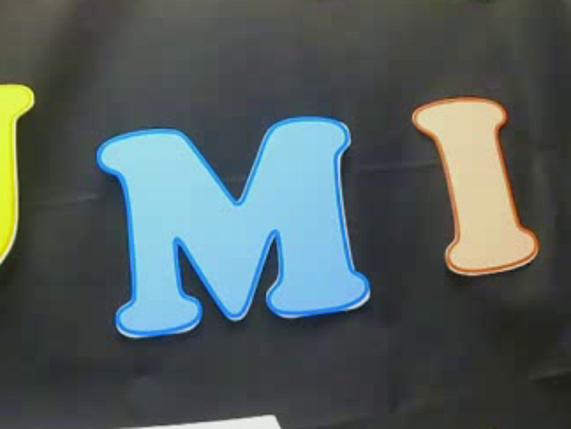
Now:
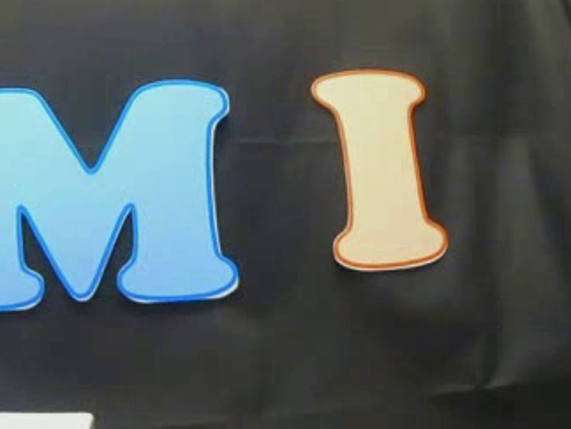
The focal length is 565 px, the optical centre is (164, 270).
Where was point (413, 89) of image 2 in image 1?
[496, 112]
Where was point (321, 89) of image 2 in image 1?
[421, 117]
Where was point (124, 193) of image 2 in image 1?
[268, 221]
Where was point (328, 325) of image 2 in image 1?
[446, 326]
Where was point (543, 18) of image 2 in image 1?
out of view
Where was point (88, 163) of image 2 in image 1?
[234, 195]
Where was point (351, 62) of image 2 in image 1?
[443, 92]
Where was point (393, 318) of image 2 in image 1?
[499, 315]
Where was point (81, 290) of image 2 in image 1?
[235, 310]
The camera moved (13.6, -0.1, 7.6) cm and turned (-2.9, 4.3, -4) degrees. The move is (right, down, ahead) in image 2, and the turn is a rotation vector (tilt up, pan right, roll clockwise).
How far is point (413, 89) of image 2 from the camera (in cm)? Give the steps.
Same point in image 1: (496, 112)
Lens distortion: too large to triangulate
Depth by eye ≈ 66.1 cm
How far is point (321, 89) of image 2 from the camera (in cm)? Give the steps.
Same point in image 1: (421, 117)
Lens distortion: too large to triangulate
Depth by eye ≈ 65.8 cm
